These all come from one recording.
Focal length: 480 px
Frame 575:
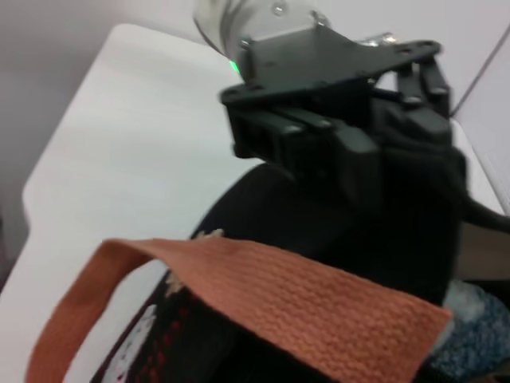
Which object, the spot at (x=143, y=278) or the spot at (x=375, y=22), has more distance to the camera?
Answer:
the spot at (x=375, y=22)
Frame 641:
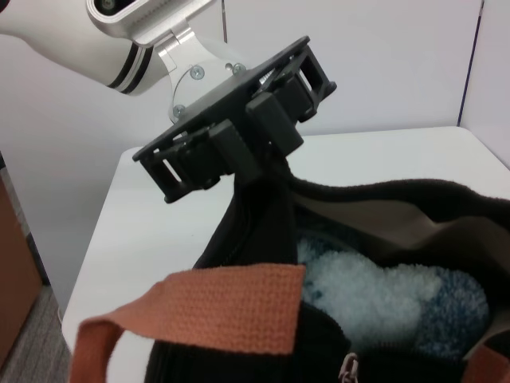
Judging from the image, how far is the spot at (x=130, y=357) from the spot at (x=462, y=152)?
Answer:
about 573 mm
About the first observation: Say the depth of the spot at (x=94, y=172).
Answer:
about 508 mm
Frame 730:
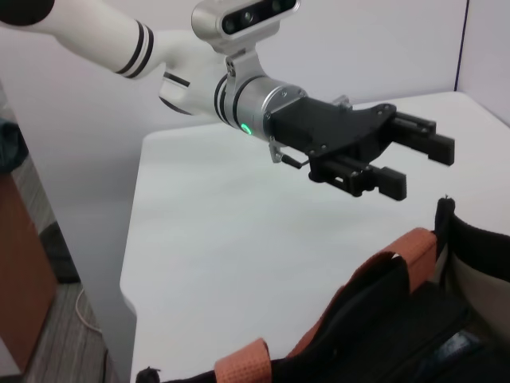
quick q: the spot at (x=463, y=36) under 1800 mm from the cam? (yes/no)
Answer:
yes
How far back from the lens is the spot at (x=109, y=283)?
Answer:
about 1086 mm
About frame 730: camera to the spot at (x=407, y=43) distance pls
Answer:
about 849 mm
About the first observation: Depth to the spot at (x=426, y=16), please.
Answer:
about 742 mm
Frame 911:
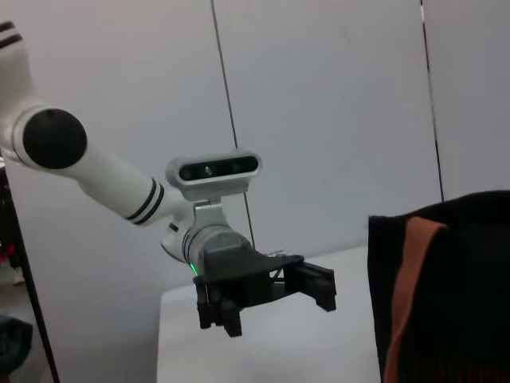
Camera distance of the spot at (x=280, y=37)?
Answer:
about 885 mm
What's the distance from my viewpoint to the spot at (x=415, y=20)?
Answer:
about 927 mm
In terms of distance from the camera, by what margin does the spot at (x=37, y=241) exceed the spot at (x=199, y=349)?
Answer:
about 209 mm
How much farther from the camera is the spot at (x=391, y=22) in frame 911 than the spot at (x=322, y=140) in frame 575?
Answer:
762 mm
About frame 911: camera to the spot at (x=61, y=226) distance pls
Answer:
about 848 mm
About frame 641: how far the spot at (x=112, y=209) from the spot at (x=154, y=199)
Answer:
about 57 mm
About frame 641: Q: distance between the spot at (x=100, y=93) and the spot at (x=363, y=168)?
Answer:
about 431 mm
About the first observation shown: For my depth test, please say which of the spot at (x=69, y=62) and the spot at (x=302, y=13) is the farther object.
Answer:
the spot at (x=69, y=62)
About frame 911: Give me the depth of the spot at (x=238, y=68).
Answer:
about 878 mm
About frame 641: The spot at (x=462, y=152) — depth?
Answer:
about 758 mm
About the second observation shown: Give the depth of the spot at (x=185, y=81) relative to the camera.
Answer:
about 311 mm
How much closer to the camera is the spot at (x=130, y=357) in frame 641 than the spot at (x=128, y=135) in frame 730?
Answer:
412 mm
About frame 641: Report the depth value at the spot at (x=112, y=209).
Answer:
about 668 mm
